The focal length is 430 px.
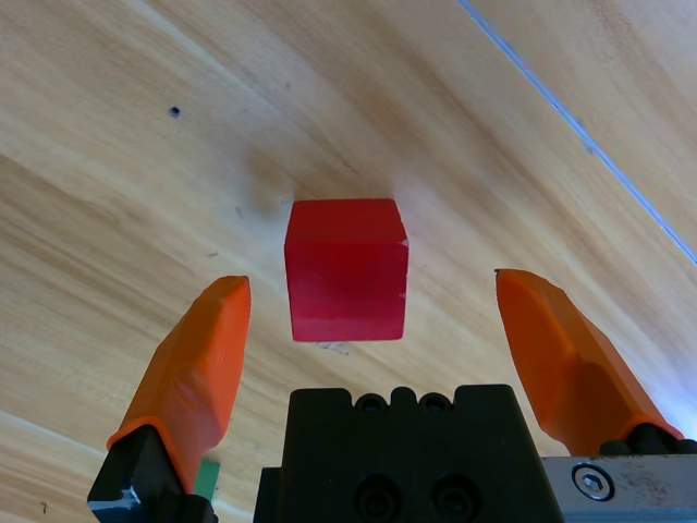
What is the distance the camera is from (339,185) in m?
0.168

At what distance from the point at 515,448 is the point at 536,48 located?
0.438ft

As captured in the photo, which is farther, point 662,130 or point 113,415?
point 113,415

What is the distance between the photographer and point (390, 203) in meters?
0.165

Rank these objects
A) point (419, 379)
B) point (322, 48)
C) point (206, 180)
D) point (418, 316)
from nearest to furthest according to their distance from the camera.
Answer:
point (322, 48) < point (206, 180) < point (418, 316) < point (419, 379)

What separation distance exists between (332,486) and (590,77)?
158mm

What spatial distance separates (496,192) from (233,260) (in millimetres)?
112

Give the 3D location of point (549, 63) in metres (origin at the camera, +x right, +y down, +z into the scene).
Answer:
(0.070, -0.070, 0.147)

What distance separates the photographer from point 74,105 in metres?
0.150

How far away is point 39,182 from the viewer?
0.164m

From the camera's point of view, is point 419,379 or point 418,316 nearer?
point 418,316

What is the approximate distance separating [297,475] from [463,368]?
0.547 feet

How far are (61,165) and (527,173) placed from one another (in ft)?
0.587

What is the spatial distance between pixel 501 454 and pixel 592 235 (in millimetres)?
145

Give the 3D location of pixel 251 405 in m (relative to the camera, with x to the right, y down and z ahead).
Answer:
(-0.051, 0.075, 0.228)

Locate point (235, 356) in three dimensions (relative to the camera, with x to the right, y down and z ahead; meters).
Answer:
(-0.031, 0.026, 0.119)

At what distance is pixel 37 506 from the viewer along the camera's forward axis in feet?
0.879

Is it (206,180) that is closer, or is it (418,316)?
(206,180)

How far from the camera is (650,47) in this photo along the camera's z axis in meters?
0.145

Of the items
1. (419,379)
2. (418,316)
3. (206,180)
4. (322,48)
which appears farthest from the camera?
(419,379)

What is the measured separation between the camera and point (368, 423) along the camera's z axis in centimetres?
7.4

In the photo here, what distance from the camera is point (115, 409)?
22.6cm

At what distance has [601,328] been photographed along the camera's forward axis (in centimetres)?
20.6
